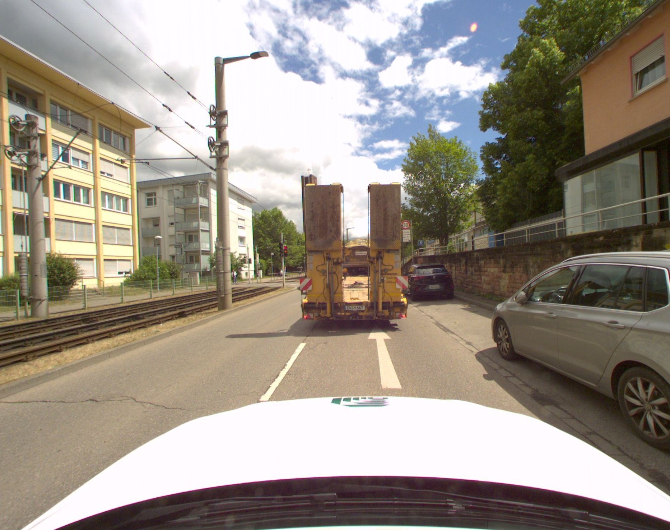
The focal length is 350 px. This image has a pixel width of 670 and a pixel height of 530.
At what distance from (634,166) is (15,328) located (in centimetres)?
1949

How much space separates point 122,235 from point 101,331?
2426cm

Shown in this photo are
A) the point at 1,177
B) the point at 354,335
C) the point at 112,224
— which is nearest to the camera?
the point at 354,335

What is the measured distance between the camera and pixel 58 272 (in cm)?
1909

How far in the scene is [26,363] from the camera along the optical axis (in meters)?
6.56

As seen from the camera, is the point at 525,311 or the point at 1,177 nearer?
the point at 525,311

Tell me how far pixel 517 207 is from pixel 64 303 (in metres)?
23.0

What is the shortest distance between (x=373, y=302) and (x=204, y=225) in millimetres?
41709

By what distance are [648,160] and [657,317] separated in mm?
9745

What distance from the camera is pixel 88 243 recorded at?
2688 centimetres

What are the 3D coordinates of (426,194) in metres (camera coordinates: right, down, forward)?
(6.49, -4.87, 24.28)

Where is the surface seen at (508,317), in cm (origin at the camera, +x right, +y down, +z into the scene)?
(261, 77, 505)

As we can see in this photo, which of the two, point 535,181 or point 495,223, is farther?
point 495,223

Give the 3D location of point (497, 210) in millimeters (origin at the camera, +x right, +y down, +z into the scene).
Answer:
(8842, -2945, 18400)

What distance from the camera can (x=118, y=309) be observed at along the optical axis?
16870 mm

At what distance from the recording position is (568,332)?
361 centimetres

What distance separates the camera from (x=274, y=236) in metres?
69.3

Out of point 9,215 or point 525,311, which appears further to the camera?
point 9,215

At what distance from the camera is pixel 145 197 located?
164 feet

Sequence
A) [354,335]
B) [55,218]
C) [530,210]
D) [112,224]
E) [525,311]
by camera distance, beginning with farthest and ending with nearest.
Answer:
[112,224]
[55,218]
[530,210]
[354,335]
[525,311]

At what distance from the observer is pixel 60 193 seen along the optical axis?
24997mm

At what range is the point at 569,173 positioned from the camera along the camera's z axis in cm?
1200

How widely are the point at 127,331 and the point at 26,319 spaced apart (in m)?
6.70
